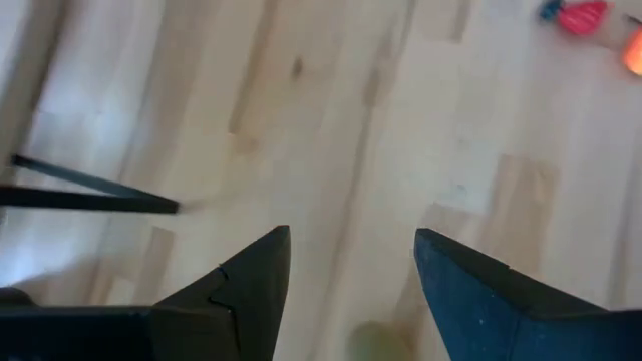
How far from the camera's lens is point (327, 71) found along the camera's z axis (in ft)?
0.876

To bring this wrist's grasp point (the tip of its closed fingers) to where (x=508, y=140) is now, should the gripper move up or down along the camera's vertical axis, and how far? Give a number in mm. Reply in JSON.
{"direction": "up", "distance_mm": 50}

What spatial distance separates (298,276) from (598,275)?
20.8cm

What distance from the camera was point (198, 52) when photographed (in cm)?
29.1

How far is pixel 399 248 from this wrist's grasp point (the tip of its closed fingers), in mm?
142

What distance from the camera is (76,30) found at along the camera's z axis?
319 millimetres

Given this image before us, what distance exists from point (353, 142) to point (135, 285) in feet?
0.722

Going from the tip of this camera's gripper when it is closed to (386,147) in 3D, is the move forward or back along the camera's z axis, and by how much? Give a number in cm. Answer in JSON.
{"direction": "forward", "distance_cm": 14.2}

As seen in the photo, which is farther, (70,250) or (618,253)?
(70,250)

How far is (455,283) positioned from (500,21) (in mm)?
248

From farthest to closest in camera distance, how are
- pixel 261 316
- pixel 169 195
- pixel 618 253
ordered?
pixel 169 195, pixel 618 253, pixel 261 316

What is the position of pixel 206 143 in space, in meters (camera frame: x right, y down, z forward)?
(-0.101, -0.034, 0.279)

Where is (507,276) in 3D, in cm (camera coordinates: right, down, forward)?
(4.0, 2.0, 7.0)

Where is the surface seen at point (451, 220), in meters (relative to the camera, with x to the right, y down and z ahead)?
(0.094, 0.027, 0.237)

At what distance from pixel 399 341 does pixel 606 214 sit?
168mm

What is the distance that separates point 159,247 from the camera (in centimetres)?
27.5

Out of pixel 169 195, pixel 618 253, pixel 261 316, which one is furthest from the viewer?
pixel 169 195

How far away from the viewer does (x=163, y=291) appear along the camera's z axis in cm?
27.0

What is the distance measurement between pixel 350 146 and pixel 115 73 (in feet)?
0.772

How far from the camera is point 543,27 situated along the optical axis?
0.242 m

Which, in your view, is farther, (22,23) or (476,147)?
(22,23)

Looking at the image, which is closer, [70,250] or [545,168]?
[545,168]

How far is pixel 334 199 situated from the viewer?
25.4 centimetres

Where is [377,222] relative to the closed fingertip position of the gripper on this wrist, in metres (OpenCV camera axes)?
(0.031, 0.010, 0.137)

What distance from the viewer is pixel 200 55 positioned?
0.290 m

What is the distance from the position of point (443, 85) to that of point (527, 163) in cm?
8.3

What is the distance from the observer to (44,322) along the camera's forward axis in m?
0.035
